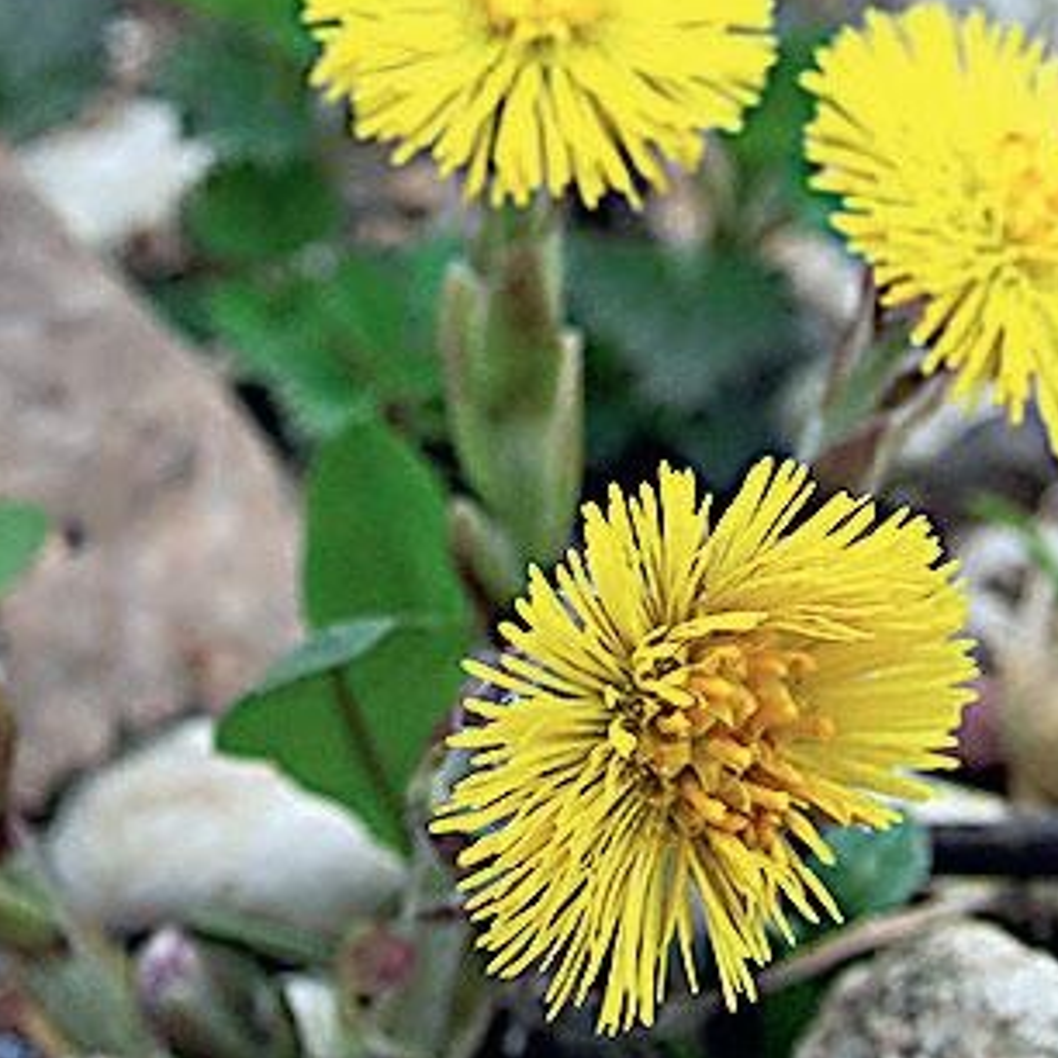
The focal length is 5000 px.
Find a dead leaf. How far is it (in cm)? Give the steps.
Location: (112, 492)
Endpoints: (8, 160), (174, 713)
Apparent size = √((174 - 8)² + (713 - 160)²) = 577 px
Real size ≈ 3.7 cm
Distance from the camera = focal length × real size / apparent size = 5000 × 3.7 / 577 = 32.1 cm
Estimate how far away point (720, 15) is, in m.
0.252
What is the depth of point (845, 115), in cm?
25.0
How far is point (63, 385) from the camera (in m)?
0.327
